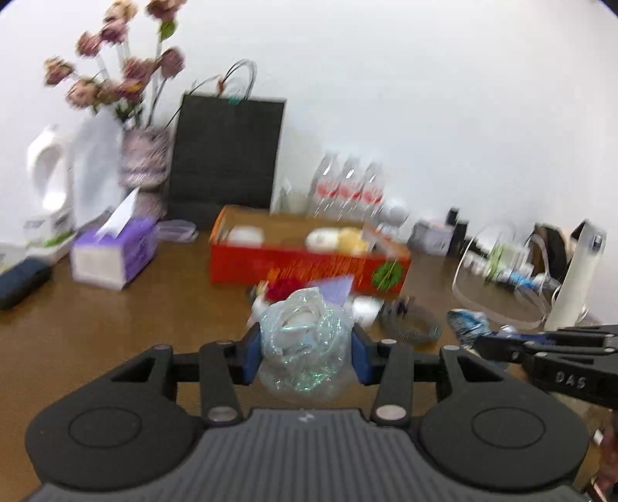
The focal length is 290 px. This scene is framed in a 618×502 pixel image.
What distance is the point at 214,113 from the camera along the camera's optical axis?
559mm

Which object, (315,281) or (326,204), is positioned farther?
(326,204)

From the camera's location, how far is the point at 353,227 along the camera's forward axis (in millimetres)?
652

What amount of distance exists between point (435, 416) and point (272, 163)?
621mm

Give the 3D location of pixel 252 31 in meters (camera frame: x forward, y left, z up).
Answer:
(0.572, 0.143, 0.595)

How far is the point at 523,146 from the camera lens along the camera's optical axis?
776mm

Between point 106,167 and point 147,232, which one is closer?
point 147,232

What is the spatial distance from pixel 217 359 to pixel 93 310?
1.046ft

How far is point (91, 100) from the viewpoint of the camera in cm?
41.1

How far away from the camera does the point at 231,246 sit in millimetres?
395

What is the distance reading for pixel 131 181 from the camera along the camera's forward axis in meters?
0.566

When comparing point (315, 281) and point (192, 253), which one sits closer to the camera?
point (315, 281)

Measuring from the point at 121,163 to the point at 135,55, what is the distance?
334 millimetres

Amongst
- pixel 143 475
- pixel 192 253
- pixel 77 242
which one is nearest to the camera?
pixel 143 475

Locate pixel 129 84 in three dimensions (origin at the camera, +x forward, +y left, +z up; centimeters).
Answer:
(41.7, 35.5, 34.9)

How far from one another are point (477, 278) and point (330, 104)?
1.921ft

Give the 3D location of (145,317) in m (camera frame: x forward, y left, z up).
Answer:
(0.307, 0.197, -0.071)

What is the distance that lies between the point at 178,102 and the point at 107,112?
229 mm

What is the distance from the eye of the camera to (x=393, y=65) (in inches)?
25.58

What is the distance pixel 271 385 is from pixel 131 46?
89.8 centimetres

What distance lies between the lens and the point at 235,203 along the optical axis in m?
0.633

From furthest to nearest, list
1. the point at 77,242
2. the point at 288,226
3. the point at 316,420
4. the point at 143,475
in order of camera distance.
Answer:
the point at 288,226 > the point at 77,242 > the point at 316,420 > the point at 143,475

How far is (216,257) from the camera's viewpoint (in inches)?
15.64
